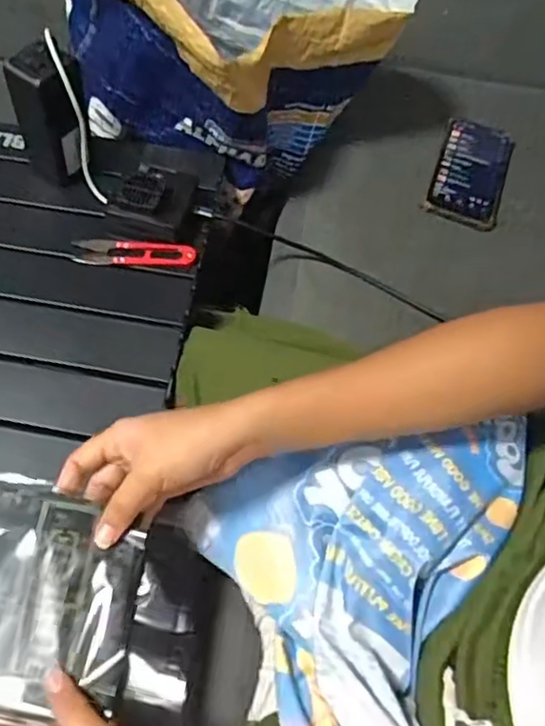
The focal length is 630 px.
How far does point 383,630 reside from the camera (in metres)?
0.446

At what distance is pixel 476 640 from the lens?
417 mm

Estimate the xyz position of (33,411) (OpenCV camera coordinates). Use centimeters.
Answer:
(-20.2, 4.0, 51.1)

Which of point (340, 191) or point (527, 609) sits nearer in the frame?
point (527, 609)

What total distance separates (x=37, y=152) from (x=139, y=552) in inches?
17.16

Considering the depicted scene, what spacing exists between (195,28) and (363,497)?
0.396 meters

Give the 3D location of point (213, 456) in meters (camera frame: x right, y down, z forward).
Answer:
(-0.040, 0.059, 0.407)

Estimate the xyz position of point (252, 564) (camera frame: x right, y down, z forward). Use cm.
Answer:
(-1.8, 14.9, 48.1)

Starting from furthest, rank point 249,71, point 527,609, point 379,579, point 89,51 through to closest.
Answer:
point 89,51
point 249,71
point 379,579
point 527,609

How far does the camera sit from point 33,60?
51.4cm

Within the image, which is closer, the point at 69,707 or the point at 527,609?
the point at 69,707

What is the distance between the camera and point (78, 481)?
0.425m

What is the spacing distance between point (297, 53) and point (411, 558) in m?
0.462

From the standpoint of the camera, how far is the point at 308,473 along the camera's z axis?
0.484m

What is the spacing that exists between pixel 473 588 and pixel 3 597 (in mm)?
305

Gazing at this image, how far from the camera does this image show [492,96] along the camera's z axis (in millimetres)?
909

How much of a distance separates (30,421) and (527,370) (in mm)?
373

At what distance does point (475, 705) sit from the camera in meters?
0.396

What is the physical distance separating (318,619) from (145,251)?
0.357 meters

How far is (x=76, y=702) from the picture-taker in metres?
0.362

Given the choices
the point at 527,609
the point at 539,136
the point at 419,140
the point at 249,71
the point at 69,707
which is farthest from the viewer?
the point at 539,136

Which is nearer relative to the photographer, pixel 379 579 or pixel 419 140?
pixel 379 579

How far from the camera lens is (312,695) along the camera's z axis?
464mm
